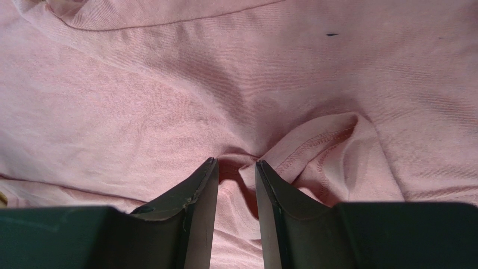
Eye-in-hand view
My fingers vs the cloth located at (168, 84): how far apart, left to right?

43 millimeters left.

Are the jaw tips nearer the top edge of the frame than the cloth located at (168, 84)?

No.

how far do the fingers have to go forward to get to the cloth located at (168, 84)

Roughly 42 millimeters.

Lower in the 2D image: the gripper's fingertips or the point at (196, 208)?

The point at (196, 208).

